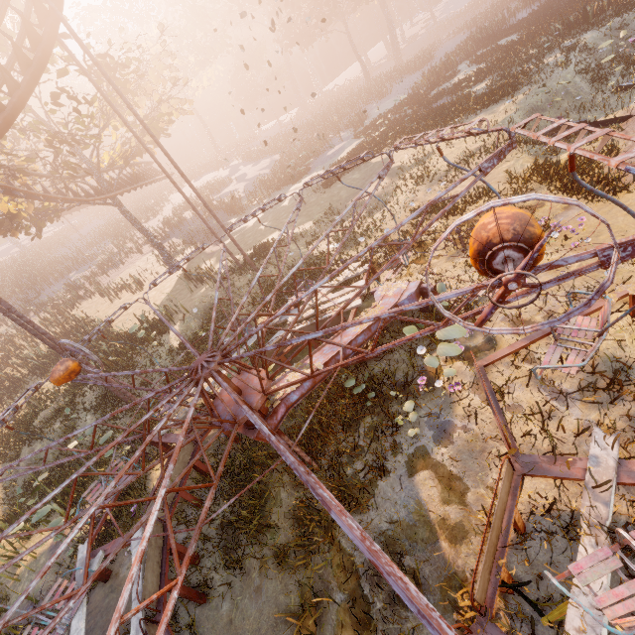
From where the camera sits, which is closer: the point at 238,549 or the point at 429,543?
the point at 429,543

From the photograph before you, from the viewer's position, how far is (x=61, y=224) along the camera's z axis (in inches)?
2778

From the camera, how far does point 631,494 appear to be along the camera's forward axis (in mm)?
3885

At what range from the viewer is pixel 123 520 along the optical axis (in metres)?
9.17

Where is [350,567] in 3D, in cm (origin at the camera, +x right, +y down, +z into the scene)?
(51, 381, 485)

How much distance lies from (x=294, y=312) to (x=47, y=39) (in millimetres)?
12226

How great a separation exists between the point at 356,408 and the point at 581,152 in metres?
5.48

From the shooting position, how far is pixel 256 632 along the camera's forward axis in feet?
17.6

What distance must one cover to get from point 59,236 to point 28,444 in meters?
54.3

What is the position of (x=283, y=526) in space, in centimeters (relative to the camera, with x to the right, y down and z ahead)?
(-66, 404, 614)

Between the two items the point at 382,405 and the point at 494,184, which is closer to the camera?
the point at 382,405

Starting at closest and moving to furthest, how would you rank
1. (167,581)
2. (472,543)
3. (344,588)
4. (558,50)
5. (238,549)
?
(472,543) < (344,588) < (167,581) < (238,549) < (558,50)

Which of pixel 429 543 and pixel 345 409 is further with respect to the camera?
pixel 345 409

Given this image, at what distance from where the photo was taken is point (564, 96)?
1292 centimetres

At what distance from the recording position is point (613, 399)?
14.7 ft

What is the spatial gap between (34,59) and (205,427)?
1402cm

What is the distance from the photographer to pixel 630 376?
4770mm

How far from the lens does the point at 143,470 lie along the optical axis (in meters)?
4.50

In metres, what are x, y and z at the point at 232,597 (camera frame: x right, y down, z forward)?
(-1.61, 5.32, 6.03)

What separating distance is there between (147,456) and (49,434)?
766cm

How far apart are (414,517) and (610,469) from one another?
2.74 meters

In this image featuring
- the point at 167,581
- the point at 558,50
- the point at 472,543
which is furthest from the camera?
the point at 558,50

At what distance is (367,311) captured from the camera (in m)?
7.80
